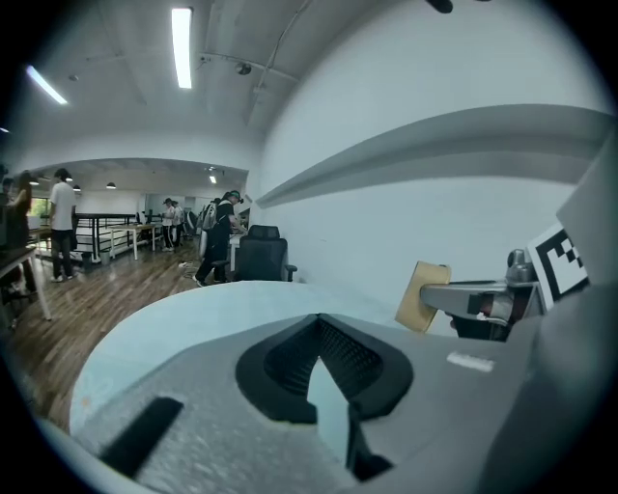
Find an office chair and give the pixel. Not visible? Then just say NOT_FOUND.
(260, 258)
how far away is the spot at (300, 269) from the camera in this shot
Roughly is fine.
134 centimeters
